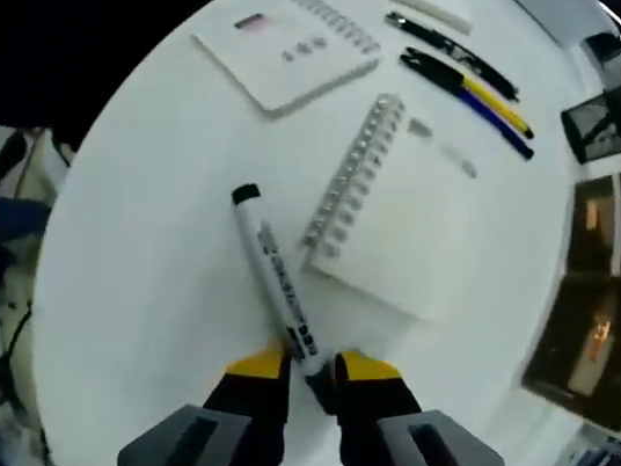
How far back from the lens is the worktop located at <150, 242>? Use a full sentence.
In this image, the depth of the worktop located at <150, 242> is roughly 11.5 centimeters.

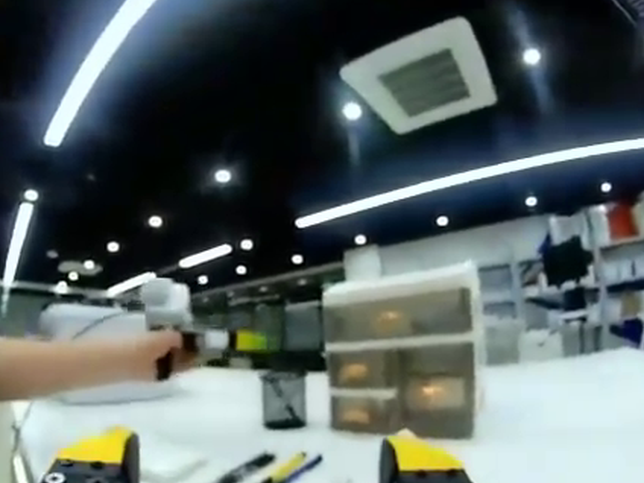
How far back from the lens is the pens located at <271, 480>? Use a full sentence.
In this image, the depth of the pens located at <271, 480> is roughly 26.1 centimeters.

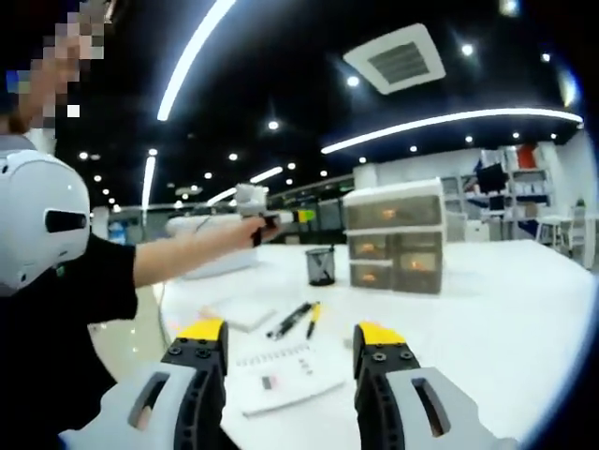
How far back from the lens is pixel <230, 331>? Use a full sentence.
In this image, the depth of pixel <230, 331> is roughly 30.3 centimeters.

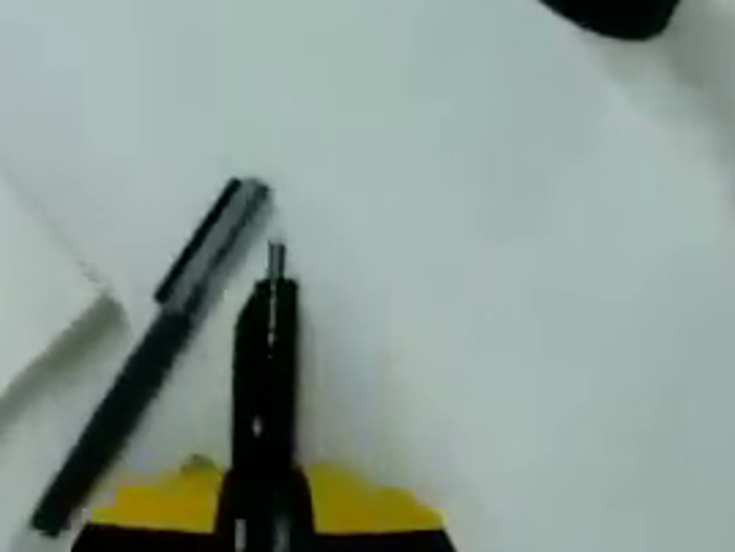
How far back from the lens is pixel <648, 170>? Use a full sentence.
In this image, the depth of pixel <648, 170> is roughly 17.6 centimeters.

